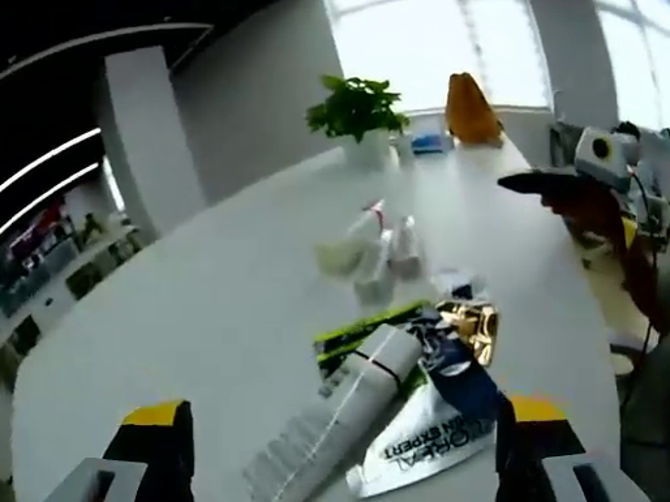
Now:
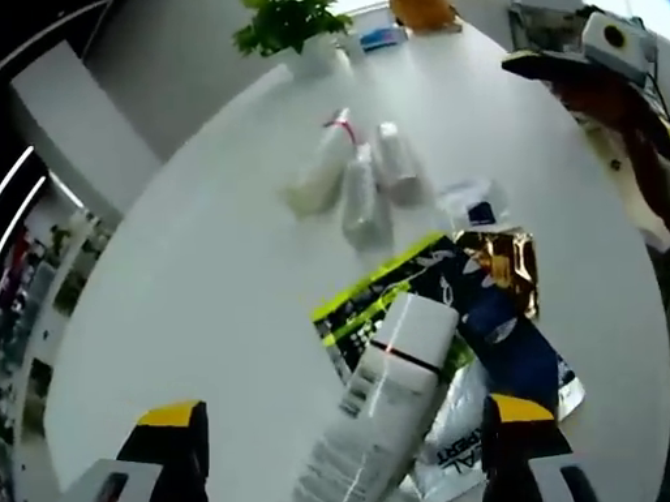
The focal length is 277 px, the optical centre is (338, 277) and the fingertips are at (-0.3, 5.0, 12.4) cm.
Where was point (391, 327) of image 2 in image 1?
[376, 345]
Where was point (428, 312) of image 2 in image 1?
[405, 340]
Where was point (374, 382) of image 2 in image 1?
[349, 375]
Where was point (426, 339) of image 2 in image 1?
[399, 357]
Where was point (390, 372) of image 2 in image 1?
[365, 373]
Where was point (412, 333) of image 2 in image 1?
[390, 351]
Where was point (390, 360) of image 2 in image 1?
[368, 366]
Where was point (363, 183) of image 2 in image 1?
[378, 257]
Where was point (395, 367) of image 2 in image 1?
[370, 371]
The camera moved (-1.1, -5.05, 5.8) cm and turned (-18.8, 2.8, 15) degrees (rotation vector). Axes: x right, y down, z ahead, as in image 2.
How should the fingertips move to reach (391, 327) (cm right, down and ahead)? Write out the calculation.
In image 1: (376, 345)
Lens distortion: small
Without the rotation = (376, 345) rotated by (18.8, -2.8, -15) degrees = (366, 244)
Disparity in y = 244 − 327 = -83 px
Pixels from centre = 244 − 277 = -33 px
Depth = (focal length × move down − pixels from centre × move ahead) ÷ disparity = (277 × (-5.05) − (-33) × 5.8) ÷ (-83) = (-1398.85 − (-191.4)) ÷ (-83) = -1207.45 ÷ (-83) = 14.5 cm
Right of the camera = (x − centre x) × depth ÷ focal length = (391 − 338) × 14.5 ÷ 277 = 2.8 cm
Down from the camera = (y − centre y) × depth ÷ focal length = (327 − 277) × 14.5 ÷ 277 = 2.6 cm
From the fingertips = (right, down, depth) − fingertips = (2.8, 2.6, 14.5) − (-0.3, 5.0, 12.4) = (3.1, -2.4, 2.1) cm
If I closed now, would that point be between the fingertips? no
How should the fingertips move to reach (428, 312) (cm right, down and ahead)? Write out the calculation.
In image 1: (405, 340)
Lens distortion: small
Without the rotation = (405, 340) rotated by (18.8, -2.8, -15) degrees = (392, 231)
Disparity in y = 231 − 312 = -81 px
Pixels from centre = 231 − 277 = -46 px
Depth = (focal length × move down − pixels from centre × move ahead) ÷ disparity = (277 × (-5.05) − (-46) × 5.8) ÷ (-81) = (-1398.85 − (-266.8)) ÷ (-81) = -1132.05 ÷ (-81) = 14.0 cm
Right of the camera ≈ 4.7 cm
Down from the camera ≈ 1.8 cm
From the fingertips = (right, down, depth) − fingertips = (4.7, 1.8, 14.0) − (-0.3, 5.0, 12.4) = (5.0, -3.2, 1.6) cm
If I closed now, would that point be between the fingertips? no
